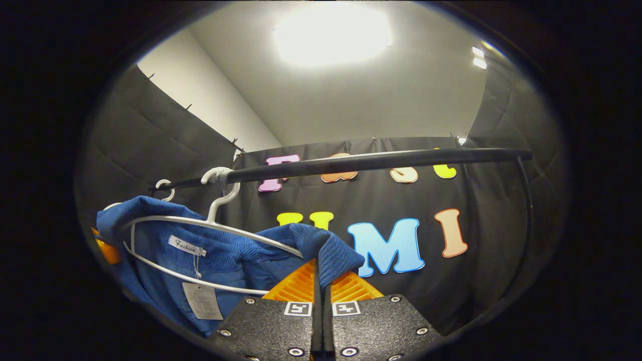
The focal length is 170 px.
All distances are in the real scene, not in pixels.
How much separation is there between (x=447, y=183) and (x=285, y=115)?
2.33 meters

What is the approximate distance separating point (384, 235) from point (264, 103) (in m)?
2.40

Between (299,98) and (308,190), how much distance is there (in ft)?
5.73

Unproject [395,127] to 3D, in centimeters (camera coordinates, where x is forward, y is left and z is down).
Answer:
(231.3, -120.7, -106.4)

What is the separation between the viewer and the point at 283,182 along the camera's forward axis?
39.25 inches

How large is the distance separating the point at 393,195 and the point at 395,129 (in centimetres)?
212.7

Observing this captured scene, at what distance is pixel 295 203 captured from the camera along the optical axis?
2.880ft

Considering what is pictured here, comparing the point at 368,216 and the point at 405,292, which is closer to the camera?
the point at 405,292

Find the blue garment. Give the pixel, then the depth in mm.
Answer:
(331,250), 131 mm

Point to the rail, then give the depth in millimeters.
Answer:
(376, 161), 145 millimeters

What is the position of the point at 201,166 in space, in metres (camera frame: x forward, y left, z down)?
(0.897, 0.853, -0.141)

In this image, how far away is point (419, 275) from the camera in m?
0.49

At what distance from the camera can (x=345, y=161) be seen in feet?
0.50

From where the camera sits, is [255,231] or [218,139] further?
[218,139]

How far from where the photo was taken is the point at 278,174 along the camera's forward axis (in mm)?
174

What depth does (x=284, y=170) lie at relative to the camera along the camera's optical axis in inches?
6.76

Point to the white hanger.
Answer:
(200,223)

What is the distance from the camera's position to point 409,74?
52.84 inches

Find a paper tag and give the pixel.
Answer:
(200,300)

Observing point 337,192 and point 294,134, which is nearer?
point 337,192

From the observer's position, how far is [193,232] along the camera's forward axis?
152 mm
